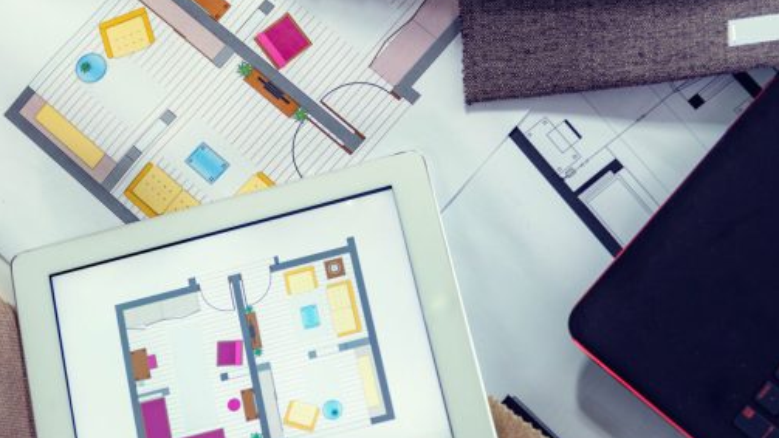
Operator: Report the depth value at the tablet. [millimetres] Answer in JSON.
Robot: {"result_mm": 839}
